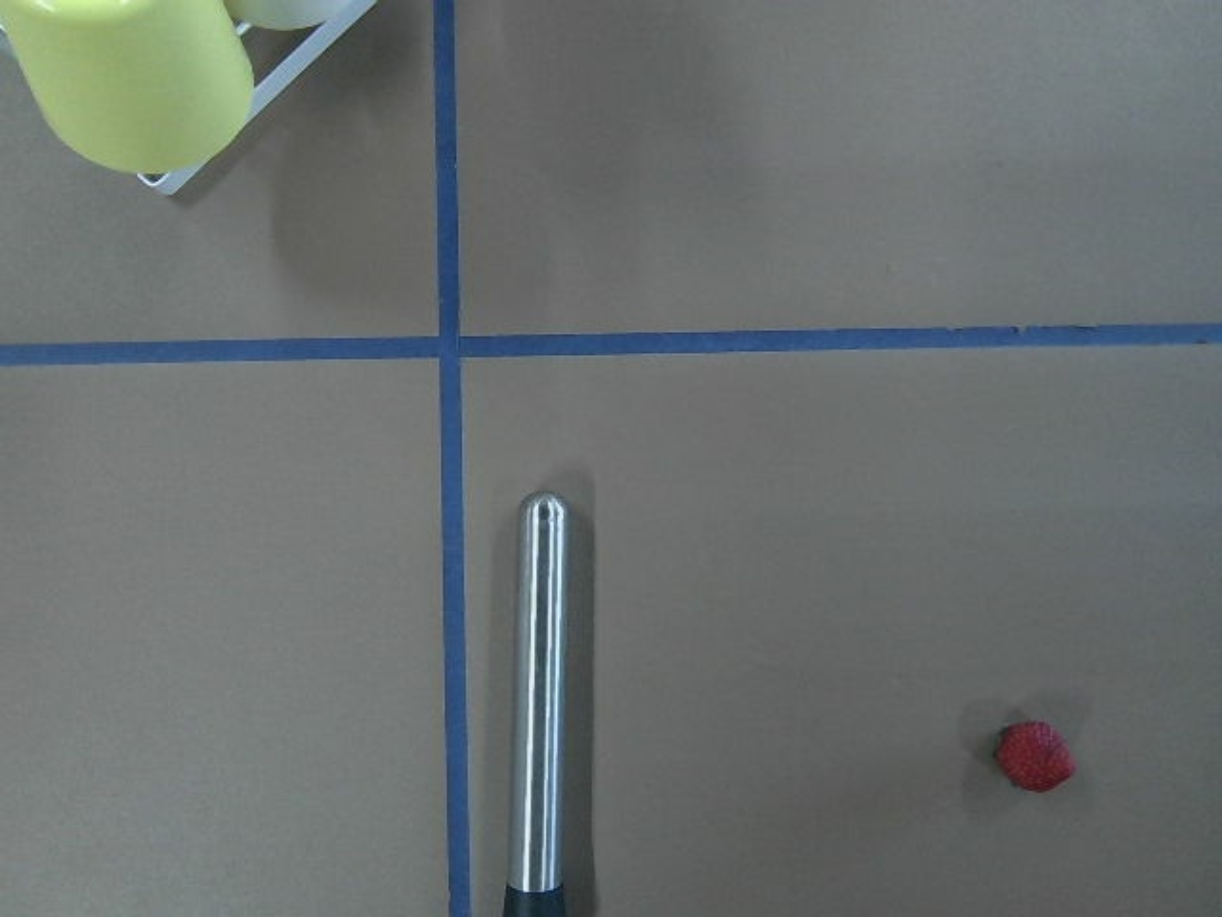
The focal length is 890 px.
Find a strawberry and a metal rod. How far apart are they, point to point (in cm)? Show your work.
Strawberry: pixel (1033, 755), depth ~ 38.8 cm
Metal rod: pixel (545, 514), depth ~ 39.3 cm
Gap across the image ~ 23.9 cm
Depth gap = 39.3 - 38.8 = 0.5 cm
Distance = sqrt(gap across the image**2 + depth gap**2) = sqrt(23.9**2 + 0.5**2) = 23.9 cm
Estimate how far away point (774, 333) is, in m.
0.413
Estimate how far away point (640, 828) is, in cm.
40.9
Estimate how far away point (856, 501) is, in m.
0.413
